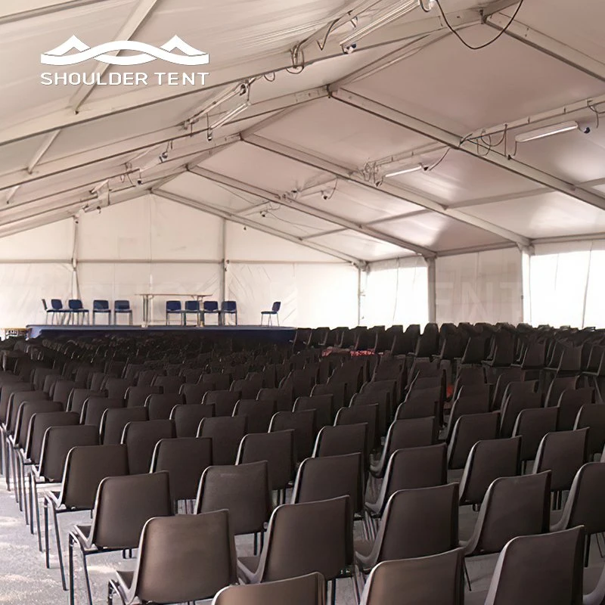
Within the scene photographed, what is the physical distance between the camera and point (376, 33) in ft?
30.9

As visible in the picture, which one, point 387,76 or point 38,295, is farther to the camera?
point 38,295

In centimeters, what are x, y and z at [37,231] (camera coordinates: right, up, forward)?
(-859, 229, 2434)

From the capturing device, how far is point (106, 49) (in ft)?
22.1

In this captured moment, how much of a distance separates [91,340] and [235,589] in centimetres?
1386

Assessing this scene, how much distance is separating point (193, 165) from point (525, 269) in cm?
945

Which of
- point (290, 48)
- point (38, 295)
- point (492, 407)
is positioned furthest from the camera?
point (38, 295)

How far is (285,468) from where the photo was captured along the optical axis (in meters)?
4.54

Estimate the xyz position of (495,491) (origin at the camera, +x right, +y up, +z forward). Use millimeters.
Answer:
(839, -819, 3260)

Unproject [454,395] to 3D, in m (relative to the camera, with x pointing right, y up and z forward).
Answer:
(1.40, -0.85, 6.88)

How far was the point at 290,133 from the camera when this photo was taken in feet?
53.0

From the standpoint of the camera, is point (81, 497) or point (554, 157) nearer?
point (81, 497)

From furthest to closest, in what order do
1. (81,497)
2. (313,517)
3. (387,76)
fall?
(387,76)
(81,497)
(313,517)

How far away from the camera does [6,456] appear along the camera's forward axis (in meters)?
6.33

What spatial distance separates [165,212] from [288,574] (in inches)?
905

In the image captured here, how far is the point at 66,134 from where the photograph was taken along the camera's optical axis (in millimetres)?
10477

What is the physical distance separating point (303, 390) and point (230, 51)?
388 cm

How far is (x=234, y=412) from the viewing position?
19.1 ft

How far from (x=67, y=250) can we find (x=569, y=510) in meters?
23.1

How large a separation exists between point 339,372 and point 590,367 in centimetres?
329

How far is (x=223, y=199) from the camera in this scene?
2406 cm

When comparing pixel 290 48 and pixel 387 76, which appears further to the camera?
pixel 387 76

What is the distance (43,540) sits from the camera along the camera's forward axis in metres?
4.74
